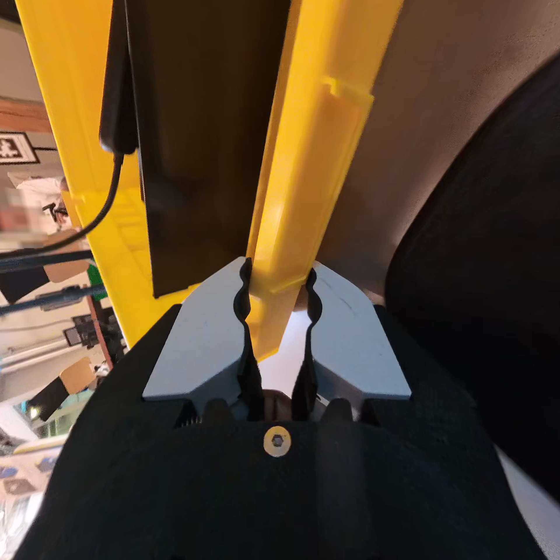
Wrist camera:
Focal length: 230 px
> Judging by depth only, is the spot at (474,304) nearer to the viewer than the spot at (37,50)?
Yes
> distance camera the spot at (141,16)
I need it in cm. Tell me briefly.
Approximately 8.6 centimetres.
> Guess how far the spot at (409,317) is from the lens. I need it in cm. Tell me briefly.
9.3 centimetres or so.
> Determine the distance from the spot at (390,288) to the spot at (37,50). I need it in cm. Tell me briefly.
Approximately 32.2 centimetres.
